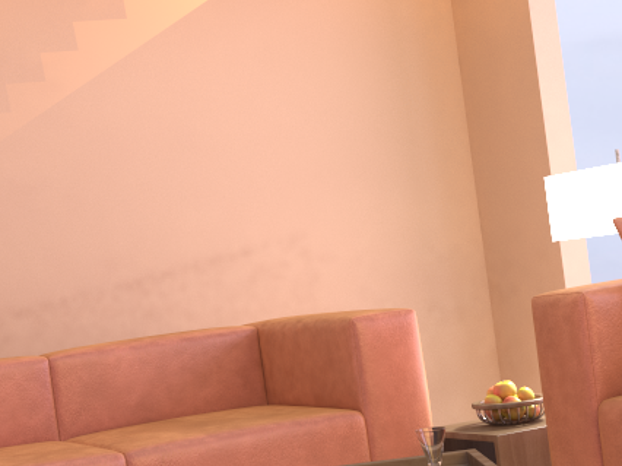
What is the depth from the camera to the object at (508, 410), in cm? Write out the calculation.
Edges: (477, 415), (544, 409)
Actual size parallel to the image plane ≈ 20.5 cm
Size in pixels = √((544 - 477)² + (415 - 409)²) = 67 px
Focal length ≈ 1290 px
Depth = focal length × actual size / size in pixels = 1290 × 20.5 / 67 = 394.7 cm
